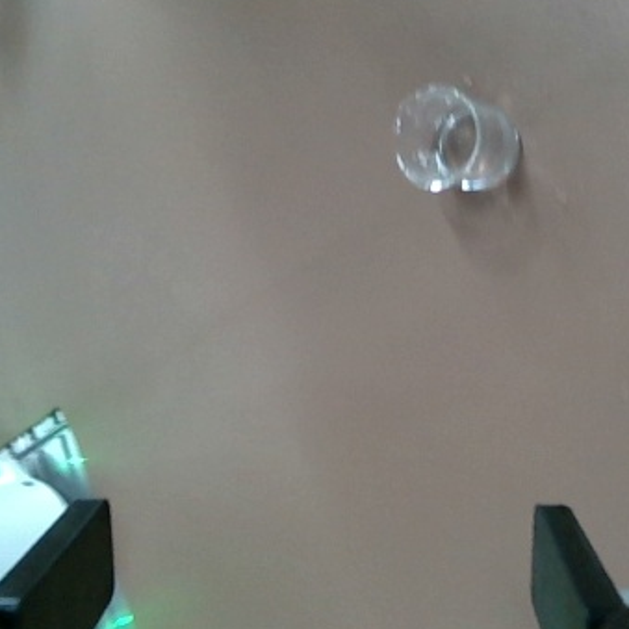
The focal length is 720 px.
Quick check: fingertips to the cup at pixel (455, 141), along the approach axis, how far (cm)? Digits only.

25.2

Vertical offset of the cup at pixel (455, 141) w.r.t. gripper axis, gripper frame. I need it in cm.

up: 9.6

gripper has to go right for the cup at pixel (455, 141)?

Yes.

